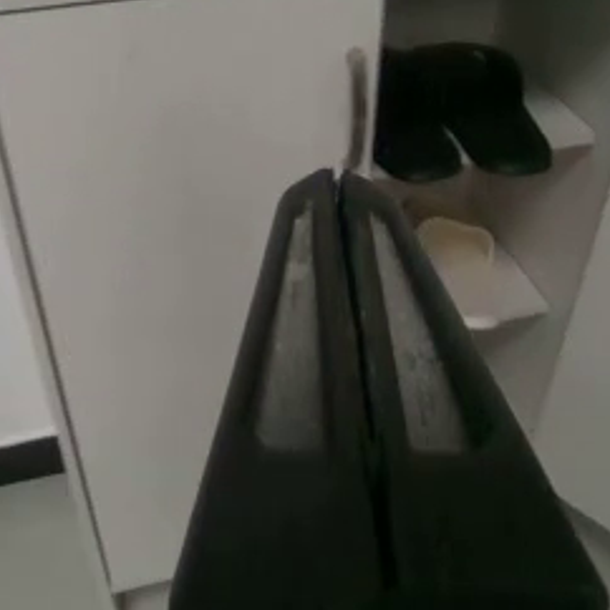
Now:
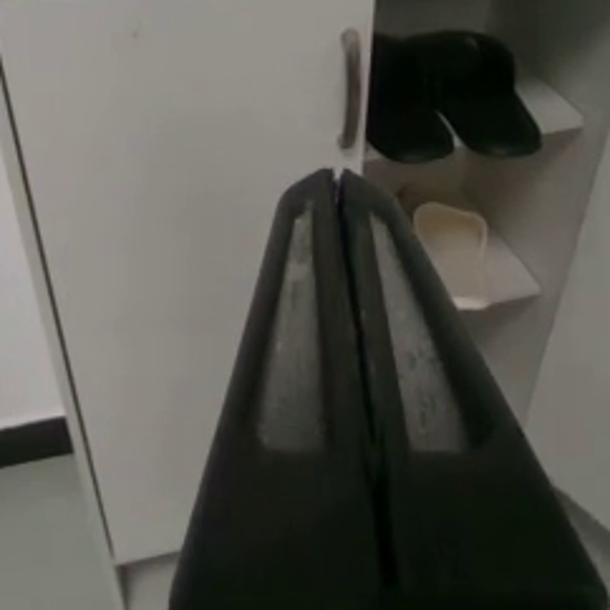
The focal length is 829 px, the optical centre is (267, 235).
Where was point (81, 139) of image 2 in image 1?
[73, 164]
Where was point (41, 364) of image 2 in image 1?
[32, 382]
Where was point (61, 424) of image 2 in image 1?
[53, 443]
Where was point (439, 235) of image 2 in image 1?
[444, 249]
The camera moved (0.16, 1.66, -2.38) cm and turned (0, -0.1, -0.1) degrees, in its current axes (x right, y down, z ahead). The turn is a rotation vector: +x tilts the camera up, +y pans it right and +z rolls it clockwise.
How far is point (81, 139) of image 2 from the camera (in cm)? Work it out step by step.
In image 1: (73, 164)
Lens distortion: small
Corrected for the turn = (73, 164) rotated by (0, 0.1, 0.1) degrees = (75, 164)
Parallax in y = 164 - 139 = 25 px
Pixels from centre = 164 - 235 = -71 px
Depth = (focal length × move down - pixels from centre × move ahead) / parallax = (829 × 1.66 - (-71) × (-2.38)) / 25 = (1376.14 - 168.98) / 25 = 1207.16 / 25 = 48.3 cm
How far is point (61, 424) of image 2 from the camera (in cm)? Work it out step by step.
In image 1: (53, 443)
Lens distortion: small
Corrected for the turn = (53, 443) rotated by (0, 0.1, 0.1) degrees = (54, 443)
Parallax in y = 443 - 424 = 19 px
Pixels from centre = 443 - 235 = 208 px
Depth = (focal length × move down - pixels from centre × move ahead) / parallax = (829 × 1.66 - 208 × (-2.38)) / 19 = (1376.14 - (-495.04)) / 19 = 1871.18 / 19 = 98.5 cm
